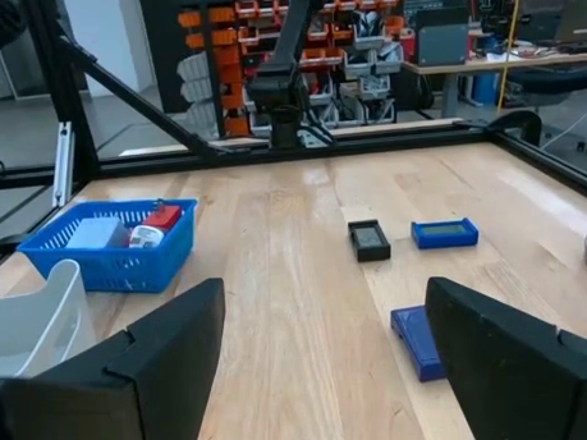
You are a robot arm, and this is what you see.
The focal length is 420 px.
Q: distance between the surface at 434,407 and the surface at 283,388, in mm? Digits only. 100
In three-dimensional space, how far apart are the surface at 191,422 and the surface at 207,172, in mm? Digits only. 656
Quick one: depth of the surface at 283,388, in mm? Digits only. 287
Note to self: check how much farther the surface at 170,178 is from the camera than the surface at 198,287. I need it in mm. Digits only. 605
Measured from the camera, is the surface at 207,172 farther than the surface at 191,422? Yes
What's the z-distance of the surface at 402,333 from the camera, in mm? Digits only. 309
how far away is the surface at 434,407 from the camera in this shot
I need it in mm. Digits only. 263
